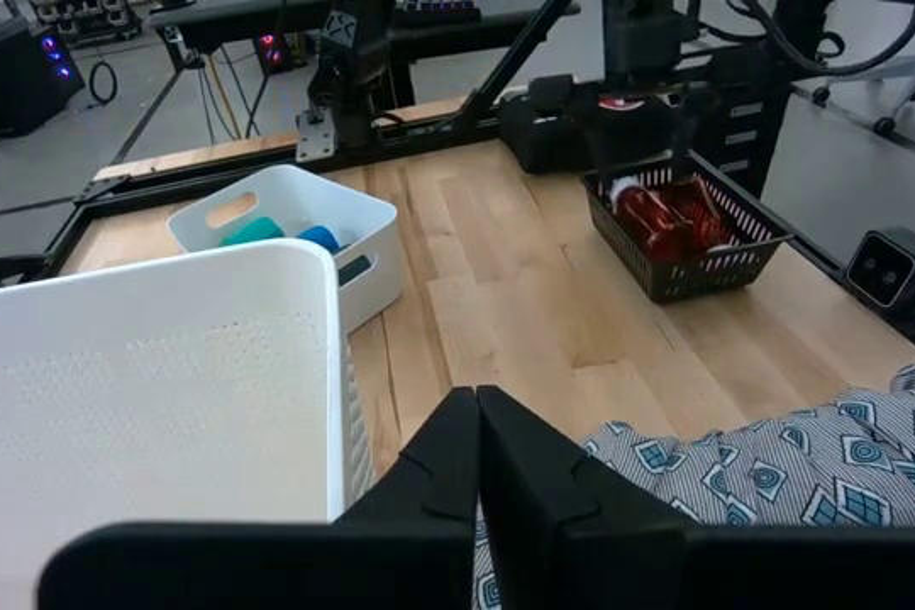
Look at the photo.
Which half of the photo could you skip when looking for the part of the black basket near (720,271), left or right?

Left.

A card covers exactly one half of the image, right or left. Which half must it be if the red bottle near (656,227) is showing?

Left.

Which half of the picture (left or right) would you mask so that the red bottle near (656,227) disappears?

Right.

